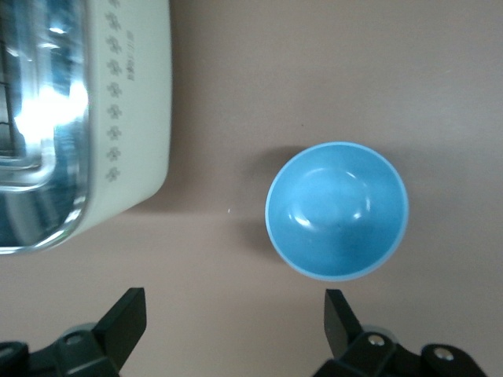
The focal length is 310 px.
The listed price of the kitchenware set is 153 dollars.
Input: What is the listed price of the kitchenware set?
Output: 153 dollars
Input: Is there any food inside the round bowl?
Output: No, the bowl contains no food.
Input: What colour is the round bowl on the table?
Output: The round bowl is blue.
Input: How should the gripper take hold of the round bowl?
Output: The gripper should pinch the rim gently, with one finger inside the bowl and the other outside.
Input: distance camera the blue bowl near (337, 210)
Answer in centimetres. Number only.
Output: 32.5
